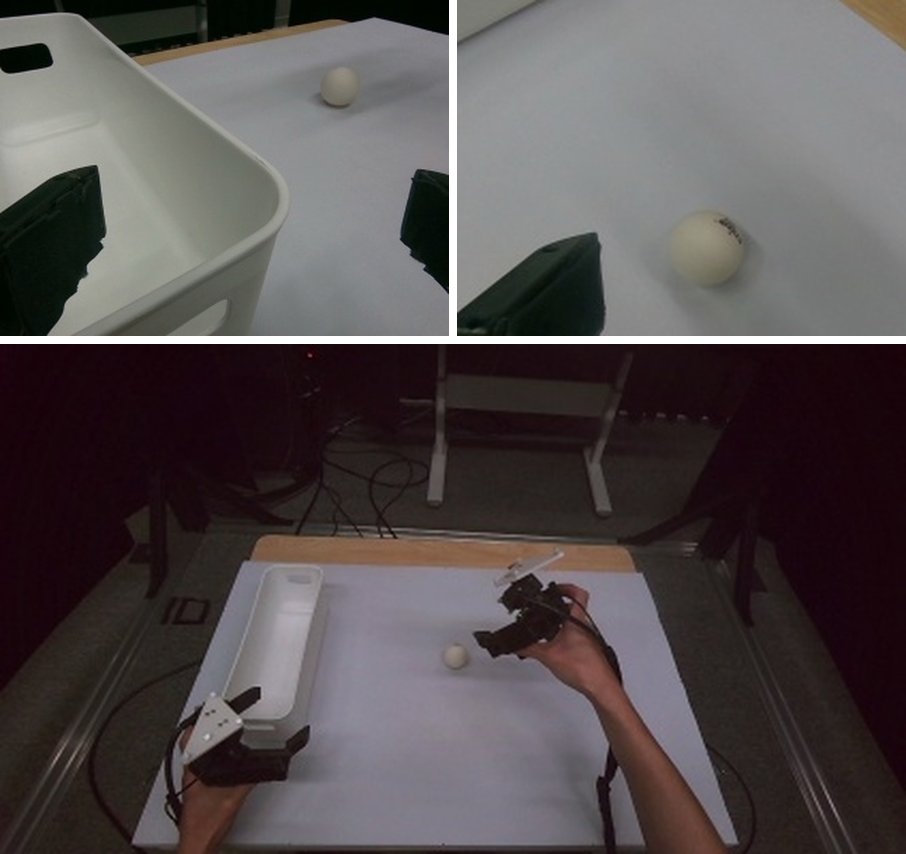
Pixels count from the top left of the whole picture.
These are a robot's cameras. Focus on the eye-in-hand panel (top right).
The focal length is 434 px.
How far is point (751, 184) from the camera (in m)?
0.28
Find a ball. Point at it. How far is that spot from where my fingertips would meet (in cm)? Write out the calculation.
Where the fingertips would meet: at (778, 257), depth ≈ 11.2 cm
Ball: at (708, 249), depth ≈ 21.7 cm
Ahead = object depth - fingertip depth = 21.7 - 11.2 = 10.5 cm
Right of the fingertips ≈ -2.7 cm
Down from the fingertips ≈ 0.2 cm
Distance = sqrt(ahead^2 + right^2 + down^2) = sqrt(10.5^2 + (-2.7)^2 + 0.2^2) = 10.8 cm
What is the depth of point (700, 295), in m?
0.25
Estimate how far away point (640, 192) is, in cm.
26.7
